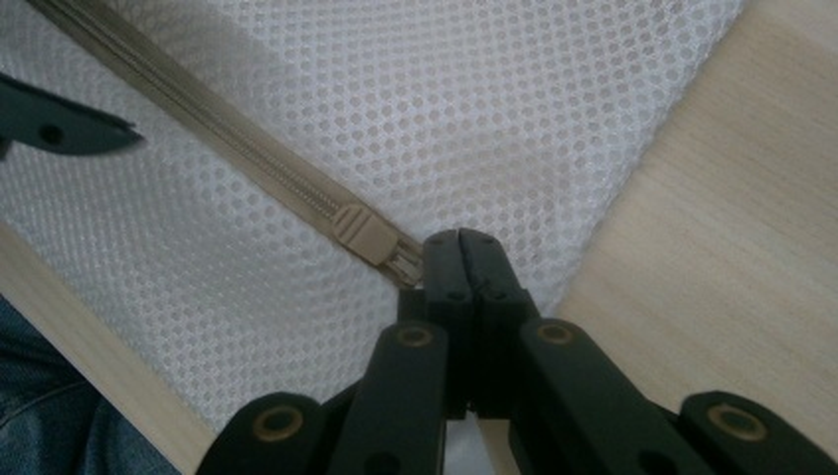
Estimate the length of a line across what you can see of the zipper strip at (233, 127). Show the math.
True size ~ 1.3 cm
Edge pixels: (216, 151), (243, 114)
Size in pixels = sqrt((243 - 216)**2 + (151 - 114)**2) = 46 px
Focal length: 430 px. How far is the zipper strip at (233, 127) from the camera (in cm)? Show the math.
Depth = focal length * true size / size in pixels = 430 * 1.3 / 46 = 12.2 cm
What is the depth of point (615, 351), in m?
0.108
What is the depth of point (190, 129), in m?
0.122
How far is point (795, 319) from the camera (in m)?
0.102
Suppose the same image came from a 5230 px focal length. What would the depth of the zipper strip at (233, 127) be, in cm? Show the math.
Depth = focal length * true size / size in pixels = 5230 * 1.3 / 46 = 147.8 cm
